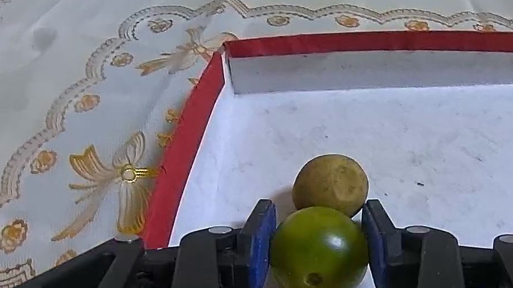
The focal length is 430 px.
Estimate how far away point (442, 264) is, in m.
0.085
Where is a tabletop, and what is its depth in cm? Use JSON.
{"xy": [55, 49], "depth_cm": 30.5}
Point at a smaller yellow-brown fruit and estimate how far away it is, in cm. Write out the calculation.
Pixel: (330, 184)
Edges: (295, 178), (368, 188)
Apparent size = √((368 - 295)² + (188 - 178)²) = 74 px
Actual size ≈ 2.9 cm
Distance from the camera = focal length · actual size / apparent size = 430 · 2.9 / 74 = 16.9 cm
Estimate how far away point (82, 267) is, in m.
0.079
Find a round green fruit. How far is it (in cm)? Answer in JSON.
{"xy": [319, 252], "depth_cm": 12.4}
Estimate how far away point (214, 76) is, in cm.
21.2
